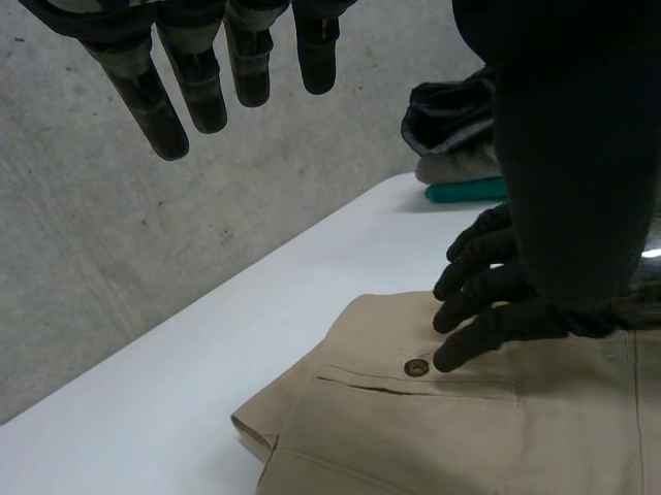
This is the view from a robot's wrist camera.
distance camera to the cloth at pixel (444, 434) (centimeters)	24.5
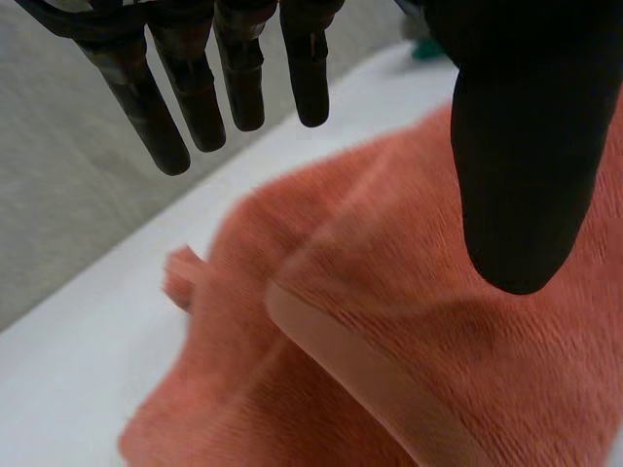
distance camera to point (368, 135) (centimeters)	44.6
